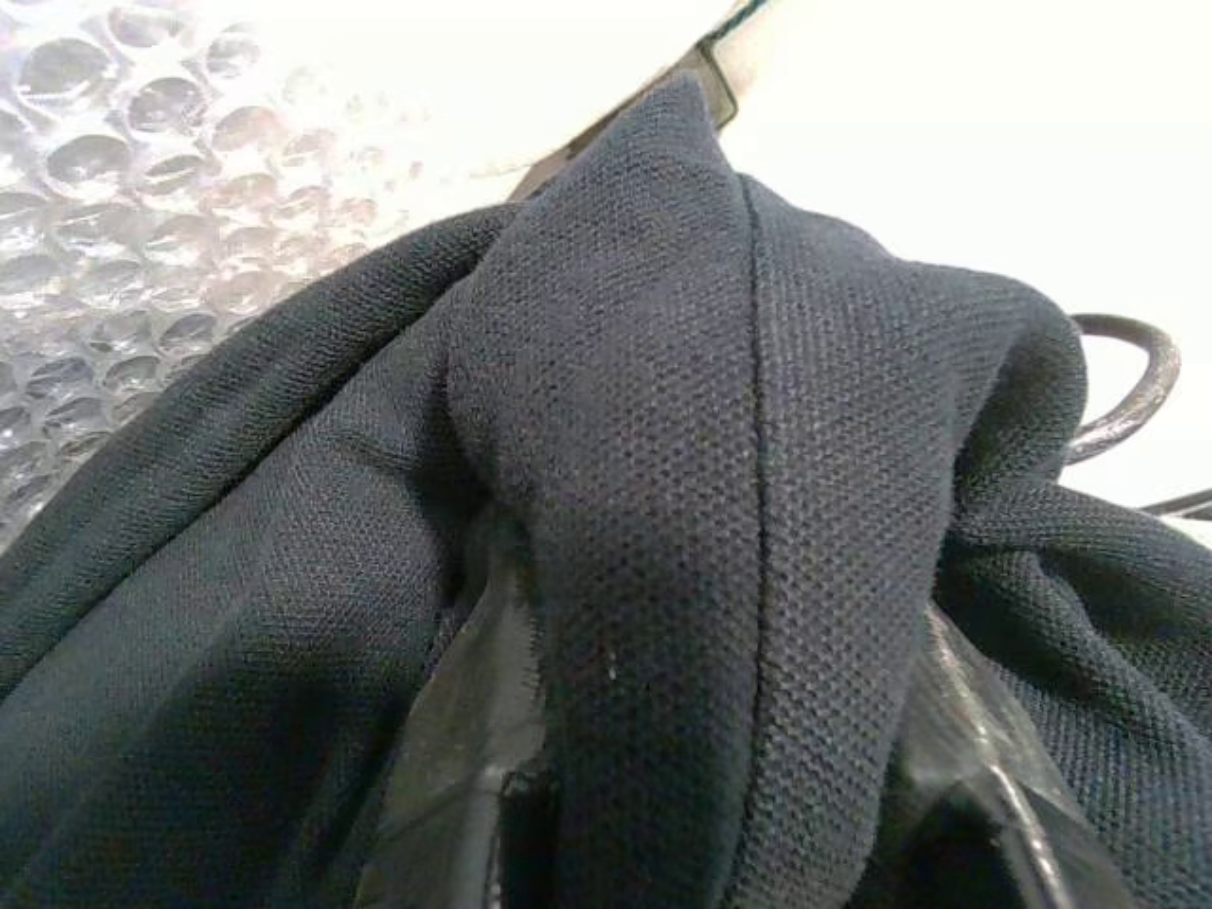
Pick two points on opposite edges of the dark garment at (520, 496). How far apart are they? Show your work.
Real span ≈ 13.1 cm
Edge pixels: (57, 496), (1086, 496)
Span in pixels = 1086 − 57 = 1029 px
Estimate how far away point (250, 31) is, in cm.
8.8
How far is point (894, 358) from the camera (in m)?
0.061
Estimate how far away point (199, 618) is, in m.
0.091
